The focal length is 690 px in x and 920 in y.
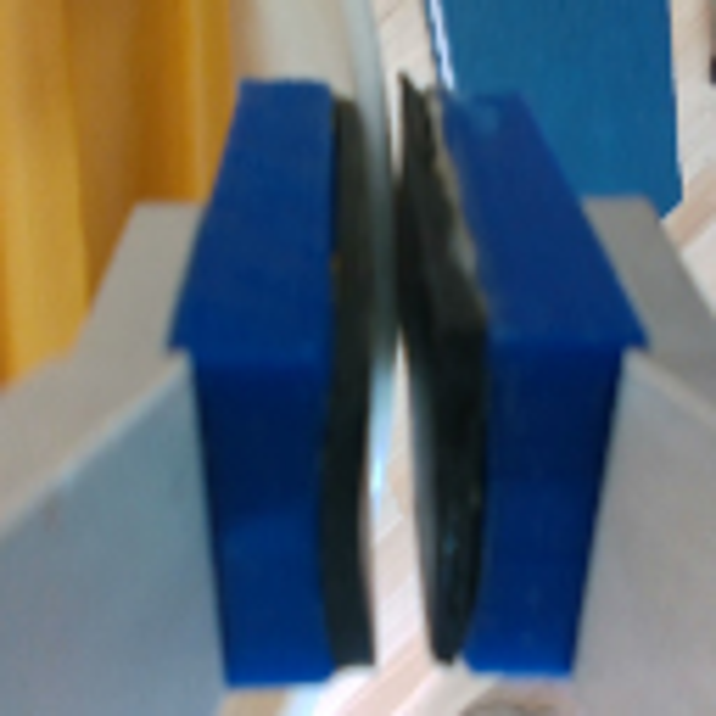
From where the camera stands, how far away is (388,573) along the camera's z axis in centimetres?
47.2

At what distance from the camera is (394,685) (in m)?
0.50

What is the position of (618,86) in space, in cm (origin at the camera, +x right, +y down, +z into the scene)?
(15.7, -12.2, 42.1)

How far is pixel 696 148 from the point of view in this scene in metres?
0.46

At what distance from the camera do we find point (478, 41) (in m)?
0.38

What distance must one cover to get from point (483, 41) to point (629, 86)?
10.6 cm

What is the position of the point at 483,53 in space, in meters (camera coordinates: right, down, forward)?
(0.069, -0.125, 0.383)

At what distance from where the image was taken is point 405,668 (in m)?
0.50

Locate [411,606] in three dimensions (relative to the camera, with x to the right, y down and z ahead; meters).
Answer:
(0.037, 0.132, 0.488)

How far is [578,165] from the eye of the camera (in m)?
0.43

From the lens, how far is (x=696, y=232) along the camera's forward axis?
48.4 centimetres

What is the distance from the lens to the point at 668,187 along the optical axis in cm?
45.9

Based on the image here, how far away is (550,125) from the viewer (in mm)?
414
